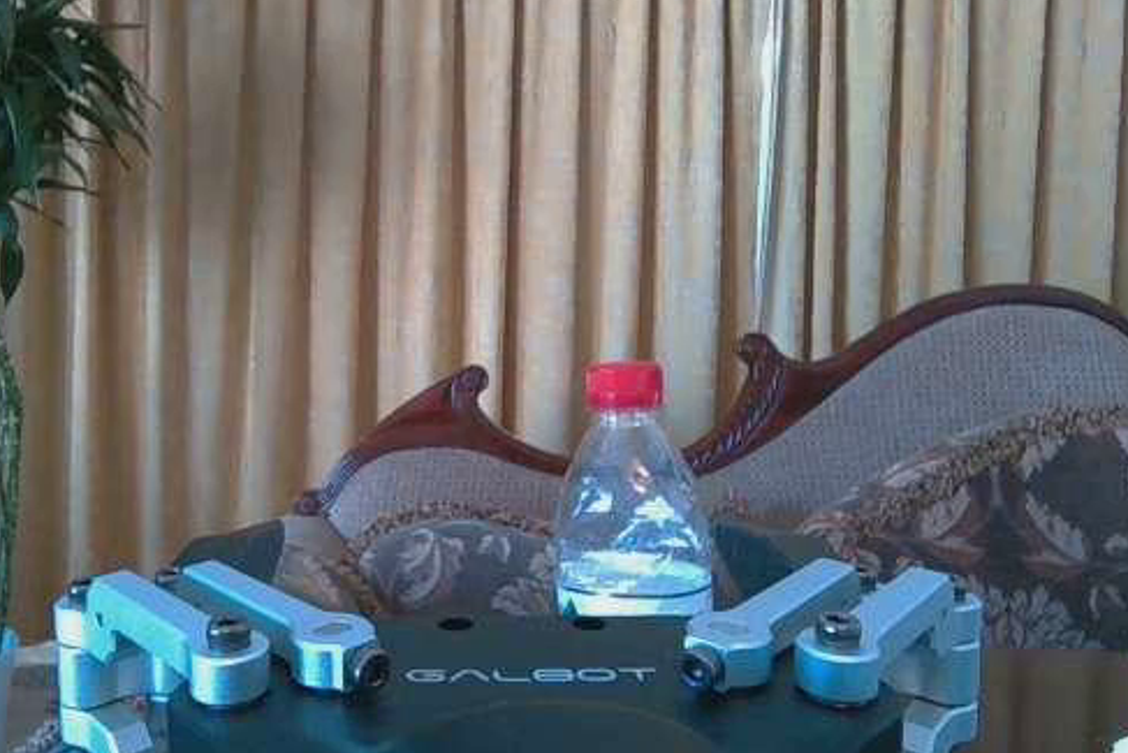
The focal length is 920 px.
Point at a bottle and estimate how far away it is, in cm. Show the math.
Pixel: (631, 496)
Opposite edges: (564, 492), (693, 492)
Span in pixels = 693 - 564 = 129 px
True span ≈ 5.4 cm
Distance = focal length × true span / span in pixels = 920 × 5.4 / 129 = 38.5 cm
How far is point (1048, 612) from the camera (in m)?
1.433
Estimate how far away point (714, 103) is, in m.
2.282
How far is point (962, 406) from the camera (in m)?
1.691
